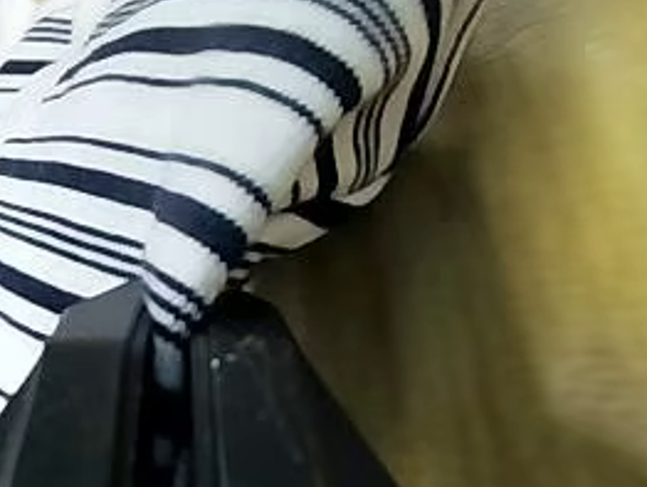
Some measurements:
Input: Who's farther from the camera here, the spot at (156, 330) or the spot at (482, 419)?
Output: spot at (482, 419)
Input: Who's farther from the camera here, the spot at (112, 213) or the spot at (267, 134)?
Output: spot at (112, 213)
Input: I'm wondering how far the spot at (112, 213) is from the spot at (546, 300). Use cm. Round it. Just the number.
Output: 6
Input: How far back from the lens is the spot at (546, 300), in cm? Round it. Just the number.
Output: 10
Input: depth of the spot at (593, 399)
Use cm. Round it. Just the number.
Output: 9
Input: distance camera the spot at (433, 461)
Use cm. Round it. Just the number.
Output: 10
